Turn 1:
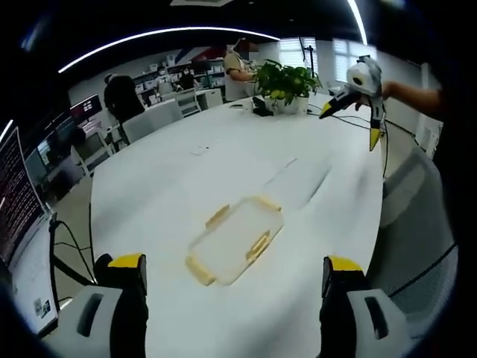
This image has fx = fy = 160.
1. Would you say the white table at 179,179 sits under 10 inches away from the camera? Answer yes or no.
No.
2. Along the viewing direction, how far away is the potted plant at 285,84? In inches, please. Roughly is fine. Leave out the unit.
27
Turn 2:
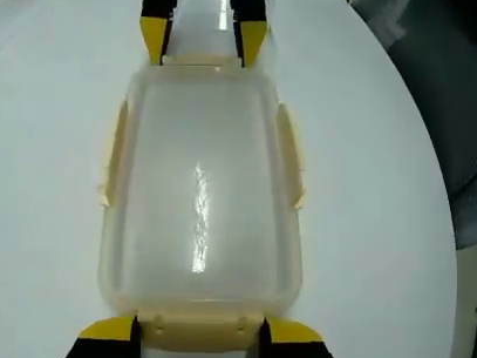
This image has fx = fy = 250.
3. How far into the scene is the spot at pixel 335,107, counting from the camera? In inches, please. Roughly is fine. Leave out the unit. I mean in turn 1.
11
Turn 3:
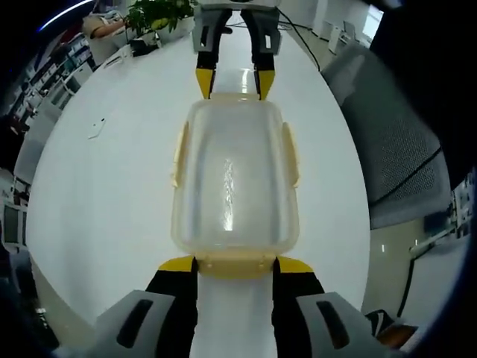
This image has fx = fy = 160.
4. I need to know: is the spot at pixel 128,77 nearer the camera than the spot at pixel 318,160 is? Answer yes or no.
No.
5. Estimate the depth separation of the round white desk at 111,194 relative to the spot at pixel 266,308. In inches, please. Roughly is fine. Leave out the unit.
2
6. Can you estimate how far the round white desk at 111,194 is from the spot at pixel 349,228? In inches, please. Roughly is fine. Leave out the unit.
15
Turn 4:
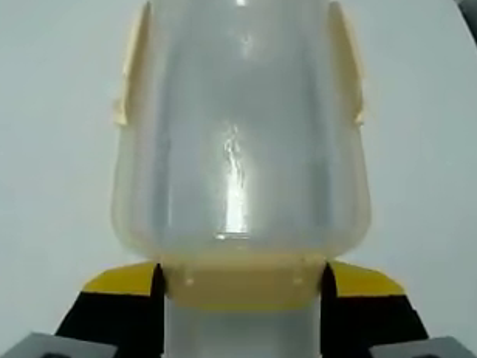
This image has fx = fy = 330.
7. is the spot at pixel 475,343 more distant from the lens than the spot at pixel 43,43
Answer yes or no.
No.
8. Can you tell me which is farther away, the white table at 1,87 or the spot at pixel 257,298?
white table at 1,87
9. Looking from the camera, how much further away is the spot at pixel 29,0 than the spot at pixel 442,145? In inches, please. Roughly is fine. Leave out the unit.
2
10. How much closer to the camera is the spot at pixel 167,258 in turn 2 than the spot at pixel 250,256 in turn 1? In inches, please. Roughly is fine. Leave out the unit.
4
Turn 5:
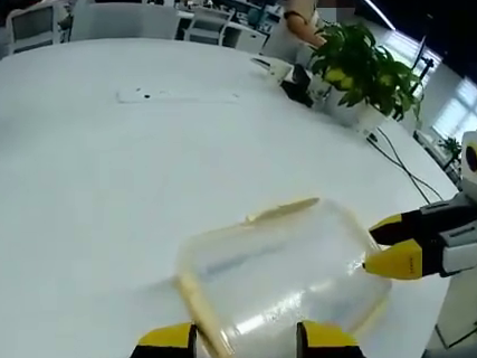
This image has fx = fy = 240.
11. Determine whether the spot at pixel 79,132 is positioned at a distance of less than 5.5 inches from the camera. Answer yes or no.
No.
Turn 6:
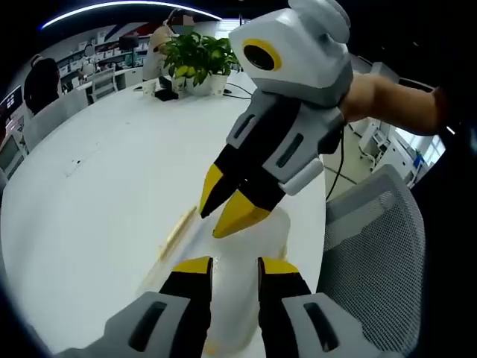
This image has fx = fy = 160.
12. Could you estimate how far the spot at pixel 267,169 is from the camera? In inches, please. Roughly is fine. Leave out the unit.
4
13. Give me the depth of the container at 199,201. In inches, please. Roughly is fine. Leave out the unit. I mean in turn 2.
5
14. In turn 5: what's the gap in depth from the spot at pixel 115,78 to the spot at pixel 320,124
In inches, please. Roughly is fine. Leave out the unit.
6
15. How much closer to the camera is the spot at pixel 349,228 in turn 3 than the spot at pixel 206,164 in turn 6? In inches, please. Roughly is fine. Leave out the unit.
5
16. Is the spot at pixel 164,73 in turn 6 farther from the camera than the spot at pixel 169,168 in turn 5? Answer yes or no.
Yes.
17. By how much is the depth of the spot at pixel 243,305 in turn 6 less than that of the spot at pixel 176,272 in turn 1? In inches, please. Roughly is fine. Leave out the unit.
3
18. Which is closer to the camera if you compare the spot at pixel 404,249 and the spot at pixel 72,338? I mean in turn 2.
spot at pixel 72,338
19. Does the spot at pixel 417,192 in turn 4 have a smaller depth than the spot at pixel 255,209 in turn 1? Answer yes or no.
Yes.
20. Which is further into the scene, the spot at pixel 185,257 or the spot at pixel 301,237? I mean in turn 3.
spot at pixel 301,237
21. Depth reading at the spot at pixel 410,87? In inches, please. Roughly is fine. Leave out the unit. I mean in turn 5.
20
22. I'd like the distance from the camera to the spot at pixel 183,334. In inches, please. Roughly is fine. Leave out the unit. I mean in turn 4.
7
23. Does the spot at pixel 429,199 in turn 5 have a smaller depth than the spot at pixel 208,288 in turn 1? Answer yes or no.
No.
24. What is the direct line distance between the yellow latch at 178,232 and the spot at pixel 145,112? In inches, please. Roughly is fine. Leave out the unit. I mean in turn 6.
19
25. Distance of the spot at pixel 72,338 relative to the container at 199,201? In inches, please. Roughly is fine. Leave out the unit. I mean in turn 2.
4
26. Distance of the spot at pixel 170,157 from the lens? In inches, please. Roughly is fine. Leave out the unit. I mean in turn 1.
22
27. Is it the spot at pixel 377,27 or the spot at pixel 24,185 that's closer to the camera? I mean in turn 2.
spot at pixel 24,185
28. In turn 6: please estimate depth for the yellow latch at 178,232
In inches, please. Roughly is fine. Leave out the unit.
8
